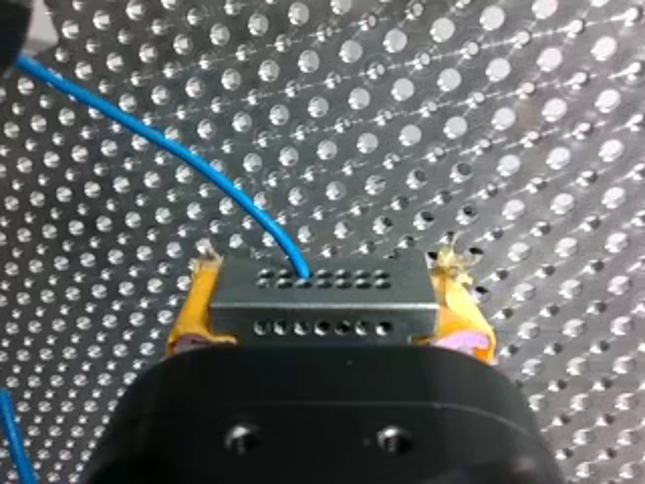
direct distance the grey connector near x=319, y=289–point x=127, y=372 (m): 0.30
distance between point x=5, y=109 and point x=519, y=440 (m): 0.34
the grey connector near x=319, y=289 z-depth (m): 0.12
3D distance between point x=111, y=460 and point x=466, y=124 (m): 0.22
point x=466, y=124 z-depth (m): 0.26
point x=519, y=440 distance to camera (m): 0.07
